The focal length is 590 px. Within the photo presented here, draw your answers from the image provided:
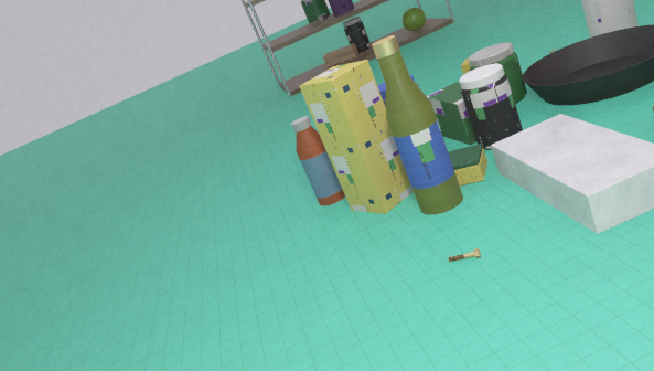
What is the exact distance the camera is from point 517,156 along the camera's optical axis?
734 mm

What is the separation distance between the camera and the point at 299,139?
93.9cm

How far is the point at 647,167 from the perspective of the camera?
0.589 metres

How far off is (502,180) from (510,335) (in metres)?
0.325

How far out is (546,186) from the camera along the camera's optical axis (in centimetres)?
67.5

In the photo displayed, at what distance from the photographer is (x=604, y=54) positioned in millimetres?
1063

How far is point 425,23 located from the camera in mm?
2190

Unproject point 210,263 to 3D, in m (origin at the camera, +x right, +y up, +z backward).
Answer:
(-0.186, -0.124, -0.940)

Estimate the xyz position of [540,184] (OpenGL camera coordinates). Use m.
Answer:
(0.248, 0.000, -0.689)

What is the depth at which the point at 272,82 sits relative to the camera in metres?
2.497

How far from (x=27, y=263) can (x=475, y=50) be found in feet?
4.033

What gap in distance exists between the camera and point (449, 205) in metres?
0.776

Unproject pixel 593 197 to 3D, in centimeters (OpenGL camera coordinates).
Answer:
(26.3, -1.2, -58.6)

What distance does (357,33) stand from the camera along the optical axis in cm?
215.9
